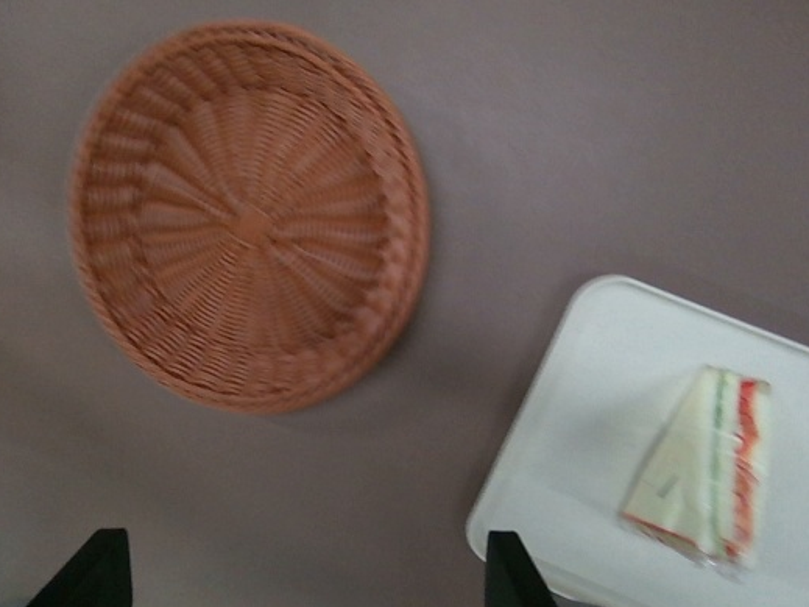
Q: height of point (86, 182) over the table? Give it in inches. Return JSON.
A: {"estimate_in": 2.0}
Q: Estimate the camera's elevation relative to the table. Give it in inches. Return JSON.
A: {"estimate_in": 19.6}
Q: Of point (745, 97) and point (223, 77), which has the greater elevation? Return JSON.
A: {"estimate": "point (223, 77)"}
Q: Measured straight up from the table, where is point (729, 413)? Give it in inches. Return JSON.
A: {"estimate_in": 1.5}
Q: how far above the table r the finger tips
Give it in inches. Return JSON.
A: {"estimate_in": 13.9}
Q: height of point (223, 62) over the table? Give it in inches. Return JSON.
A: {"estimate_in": 1.5}
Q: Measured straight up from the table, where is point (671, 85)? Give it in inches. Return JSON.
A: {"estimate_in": 0.0}
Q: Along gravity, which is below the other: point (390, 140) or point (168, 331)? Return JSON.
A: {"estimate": "point (168, 331)"}
